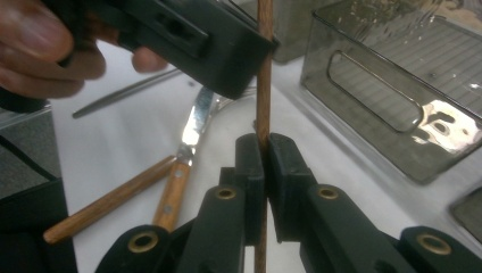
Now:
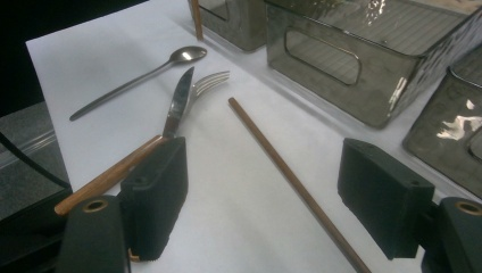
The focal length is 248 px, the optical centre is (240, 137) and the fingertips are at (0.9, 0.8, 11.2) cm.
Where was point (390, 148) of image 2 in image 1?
[434, 211]
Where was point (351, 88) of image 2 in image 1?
[402, 136]
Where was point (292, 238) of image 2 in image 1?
out of view
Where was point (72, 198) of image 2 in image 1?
[66, 224]
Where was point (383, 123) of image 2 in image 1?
[428, 178]
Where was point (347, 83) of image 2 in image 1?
[397, 129]
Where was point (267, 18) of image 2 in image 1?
[311, 33]
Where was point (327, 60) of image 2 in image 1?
[376, 95]
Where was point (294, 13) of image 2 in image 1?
[349, 38]
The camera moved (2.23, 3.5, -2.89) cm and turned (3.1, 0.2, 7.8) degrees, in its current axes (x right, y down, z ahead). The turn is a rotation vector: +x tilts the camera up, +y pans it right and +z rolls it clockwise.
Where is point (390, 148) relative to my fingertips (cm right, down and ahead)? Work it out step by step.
Same point in image 1: (434, 211)
Lens distortion: small
Corrected for the turn = (434, 211) rotated by (-3.1, -0.2, -7.8) degrees = (445, 198)
Parallax in x = 445 − 390 = 55 px
Pixels from centre = 445 − 240 = 205 px
Depth = (focal length × move right − pixels from centre × move ahead) / parallax = (248 × 2.23 − 205 × (-2.89)) / 55 = (553.04 − (-592.45)) / 55 = 1145.49 / 55 = 20.8 cm
Right of the camera ≈ 12.8 cm
Down from the camera ≈ 0.9 cm
From the fingertips = (right, down, depth) − fingertips = (12.8, 0.9, 20.8) − (0.9, 0.8, 11.2) = (11.9, 0.1, 9.6) cm
Would the fingertips close on that exact spot? no
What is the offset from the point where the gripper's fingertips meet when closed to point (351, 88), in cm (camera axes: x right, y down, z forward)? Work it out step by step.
Same point in image 1: (402, 136)
Lens distortion: small
Corrected for the turn = (402, 136) rotated by (-3.1, -0.2, -7.8) degrees = (400, 128)
Parallax in x = 400 − 351 = 49 px
Pixels from centre = 400 − 240 = 160 px
Depth = (focal length × move right − pixels from centre × move ahead) / parallax = (248 × 2.23 − 160 × (-2.89)) / 49 = (553.04 − (-462.4)) / 49 = 1015.44 / 49 = 20.7 cm
Right of the camera ≈ 9.5 cm
Down from the camera ≈ -4.2 cm
From the fingertips = (right, down, depth) − fingertips = (9.5, -4.2, 20.7) − (0.9, 0.8, 11.2) = (8.6, -5.0, 9.5) cm
Would the fingertips close on that exact spot? no
